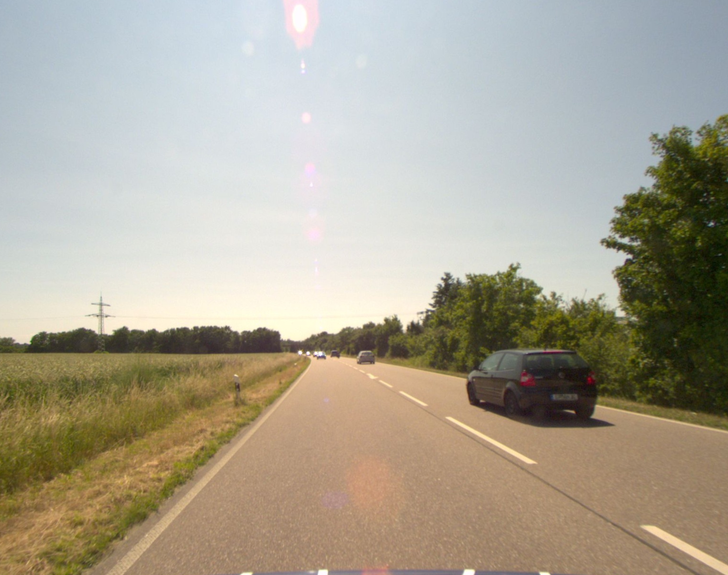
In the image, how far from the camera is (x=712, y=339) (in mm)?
10405

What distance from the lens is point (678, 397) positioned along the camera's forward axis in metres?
6.73

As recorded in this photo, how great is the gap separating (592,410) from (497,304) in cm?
1798

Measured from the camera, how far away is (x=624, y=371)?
763 cm

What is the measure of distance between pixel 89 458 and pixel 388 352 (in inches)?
2344

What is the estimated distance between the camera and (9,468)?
190 inches

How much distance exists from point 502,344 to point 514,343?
3.85 feet

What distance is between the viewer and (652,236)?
38.1 ft

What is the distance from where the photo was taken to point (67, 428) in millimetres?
6512

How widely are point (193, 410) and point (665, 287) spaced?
13056mm

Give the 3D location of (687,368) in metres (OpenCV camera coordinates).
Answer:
(7.92, 2.09, 11.33)

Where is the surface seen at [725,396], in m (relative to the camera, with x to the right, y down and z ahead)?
(7.73, 2.43, 9.89)

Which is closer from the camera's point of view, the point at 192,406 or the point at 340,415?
the point at 340,415

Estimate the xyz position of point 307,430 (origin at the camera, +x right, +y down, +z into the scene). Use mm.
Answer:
(-1231, 3017, 8715)

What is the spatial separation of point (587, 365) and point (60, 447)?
8297 millimetres

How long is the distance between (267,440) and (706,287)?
1007 cm

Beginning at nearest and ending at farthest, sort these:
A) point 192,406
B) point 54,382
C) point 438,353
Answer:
point 54,382 → point 192,406 → point 438,353

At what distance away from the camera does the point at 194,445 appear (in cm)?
721

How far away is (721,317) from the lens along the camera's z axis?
1033cm

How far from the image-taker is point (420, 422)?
30.4 ft

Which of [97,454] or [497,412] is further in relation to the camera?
[497,412]

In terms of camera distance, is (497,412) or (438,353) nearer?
(497,412)

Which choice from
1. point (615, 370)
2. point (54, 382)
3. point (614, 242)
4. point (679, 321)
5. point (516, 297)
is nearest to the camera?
point (615, 370)
